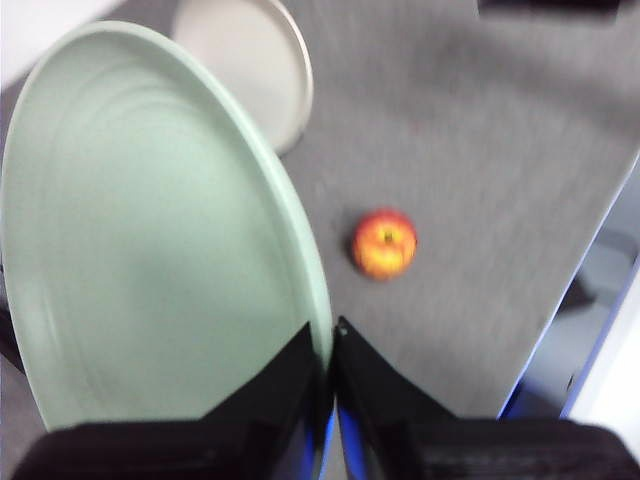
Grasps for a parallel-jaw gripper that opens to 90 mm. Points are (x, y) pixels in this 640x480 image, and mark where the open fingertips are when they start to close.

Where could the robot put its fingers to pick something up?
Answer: [[344, 246], [425, 249]]

